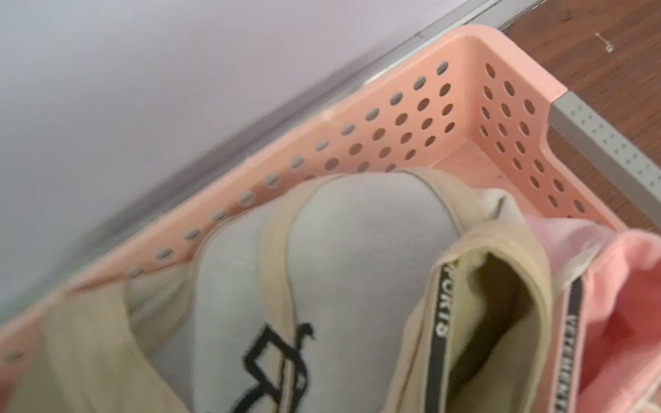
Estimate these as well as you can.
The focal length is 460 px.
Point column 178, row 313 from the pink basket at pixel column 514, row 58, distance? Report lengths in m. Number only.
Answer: 0.191
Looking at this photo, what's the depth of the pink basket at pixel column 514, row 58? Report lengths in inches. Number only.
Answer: 8.4
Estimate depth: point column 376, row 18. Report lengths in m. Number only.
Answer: 0.309
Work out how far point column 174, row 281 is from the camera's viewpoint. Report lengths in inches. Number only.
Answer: 8.8
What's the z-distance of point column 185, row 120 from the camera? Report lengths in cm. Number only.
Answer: 29.9
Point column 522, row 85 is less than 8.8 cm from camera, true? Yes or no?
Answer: No
